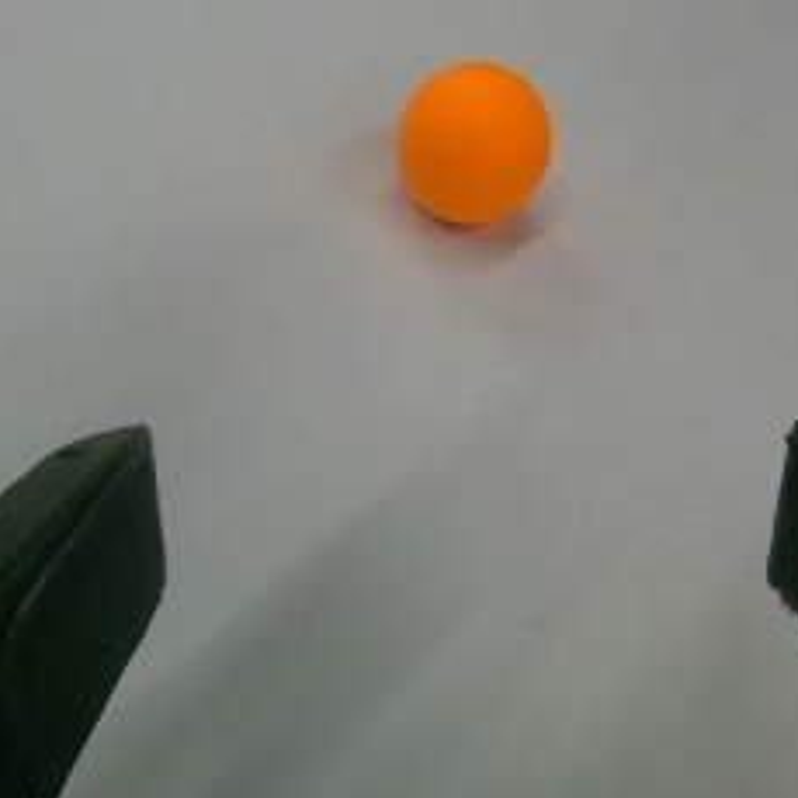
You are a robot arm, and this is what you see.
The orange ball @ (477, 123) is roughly 3.8 cm across.
